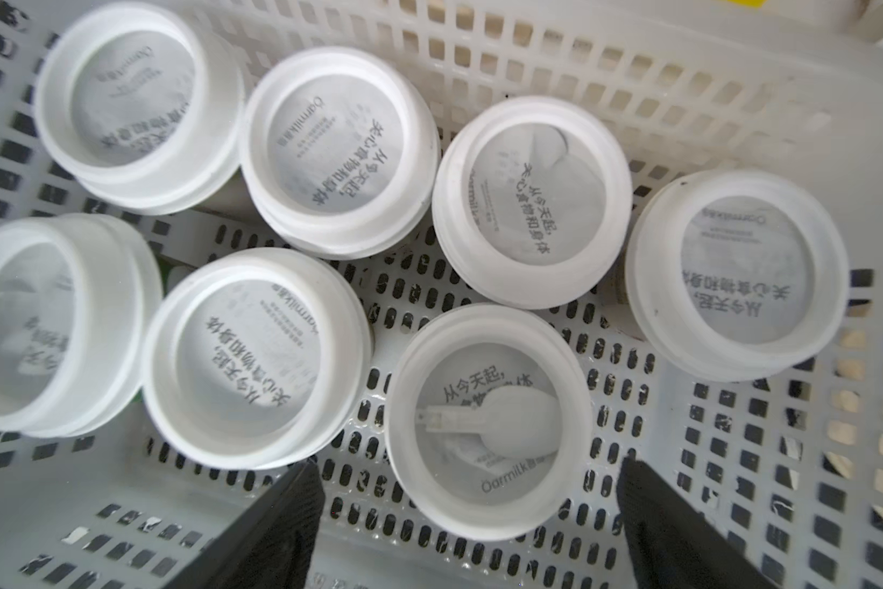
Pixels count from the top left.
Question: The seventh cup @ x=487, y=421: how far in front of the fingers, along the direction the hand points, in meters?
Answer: 0.027

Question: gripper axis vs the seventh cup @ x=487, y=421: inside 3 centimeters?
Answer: Yes

